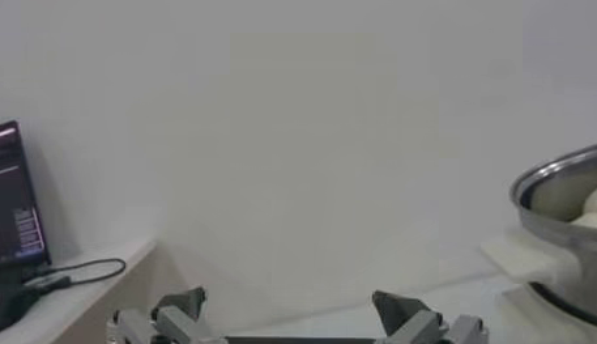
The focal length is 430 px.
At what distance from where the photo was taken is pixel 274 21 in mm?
673

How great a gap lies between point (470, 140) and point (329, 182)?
227mm

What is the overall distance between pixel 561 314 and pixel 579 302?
0.96 inches

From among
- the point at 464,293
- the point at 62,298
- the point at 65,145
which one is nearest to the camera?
the point at 62,298

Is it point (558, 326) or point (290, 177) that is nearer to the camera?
point (558, 326)

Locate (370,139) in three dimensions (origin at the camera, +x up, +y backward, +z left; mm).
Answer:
(51, -690, -112)

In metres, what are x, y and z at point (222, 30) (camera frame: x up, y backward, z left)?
(0.221, -0.679, 0.120)

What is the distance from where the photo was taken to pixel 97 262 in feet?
2.08

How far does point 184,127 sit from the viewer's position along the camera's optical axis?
0.70m

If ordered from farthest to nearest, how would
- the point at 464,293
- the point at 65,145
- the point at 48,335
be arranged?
the point at 65,145
the point at 464,293
the point at 48,335

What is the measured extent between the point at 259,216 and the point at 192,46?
0.29m

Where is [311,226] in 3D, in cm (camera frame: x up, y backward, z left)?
(-9.1, -71.3, -2.1)

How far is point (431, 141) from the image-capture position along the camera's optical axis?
0.69 metres

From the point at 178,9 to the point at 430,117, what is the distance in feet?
1.41

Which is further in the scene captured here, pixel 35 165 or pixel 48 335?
pixel 35 165

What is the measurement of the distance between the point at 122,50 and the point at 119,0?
0.251ft

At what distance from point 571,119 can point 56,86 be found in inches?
32.31

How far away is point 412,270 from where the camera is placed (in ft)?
2.34

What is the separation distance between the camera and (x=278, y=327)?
2.348ft

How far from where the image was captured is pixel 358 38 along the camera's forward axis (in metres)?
0.67

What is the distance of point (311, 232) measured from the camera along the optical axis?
2.342ft

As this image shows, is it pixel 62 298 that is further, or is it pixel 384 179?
pixel 384 179

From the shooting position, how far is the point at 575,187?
0.46 m
